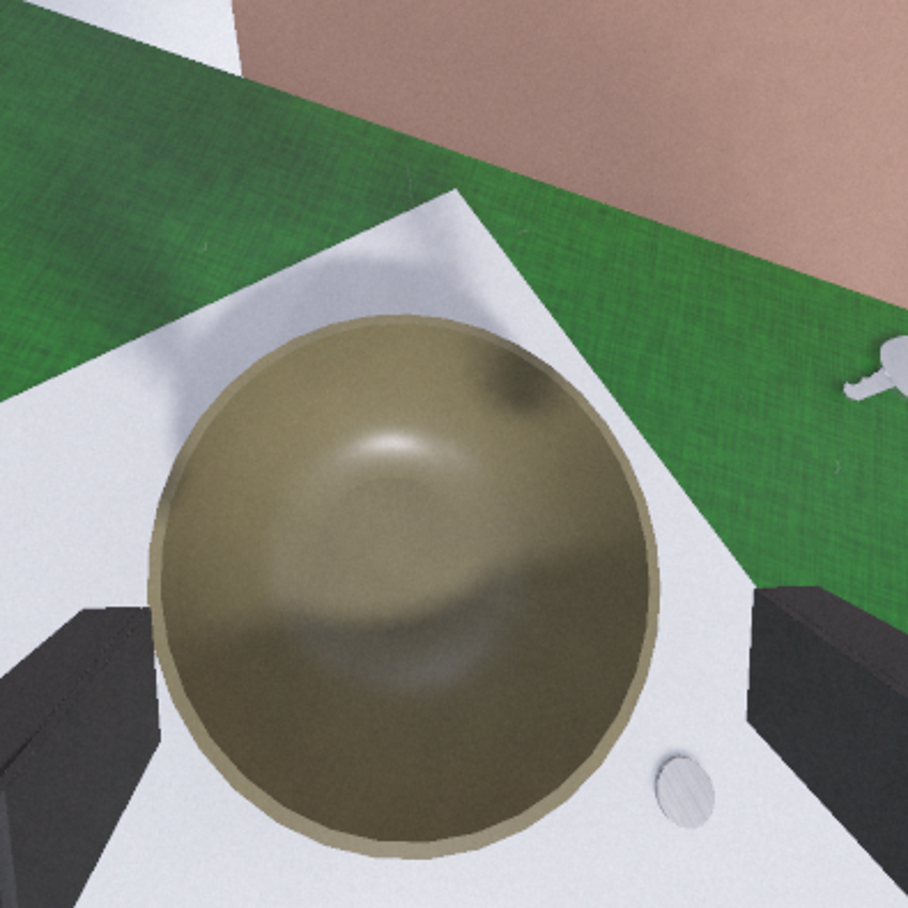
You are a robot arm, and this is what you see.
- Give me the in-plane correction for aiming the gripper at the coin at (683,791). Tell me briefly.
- Just 8.1 cm right and 9.0 cm down.
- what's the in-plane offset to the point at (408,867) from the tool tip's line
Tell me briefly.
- It needs 0.4 cm left and 10.0 cm down.
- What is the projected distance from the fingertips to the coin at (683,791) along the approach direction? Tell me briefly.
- 7.4 cm in the pointing direction.
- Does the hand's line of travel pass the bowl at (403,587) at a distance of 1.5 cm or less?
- No.
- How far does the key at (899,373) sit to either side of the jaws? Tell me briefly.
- 20.2 cm right, approximately.
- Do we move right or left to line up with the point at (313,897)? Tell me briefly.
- Going by the photo, left.
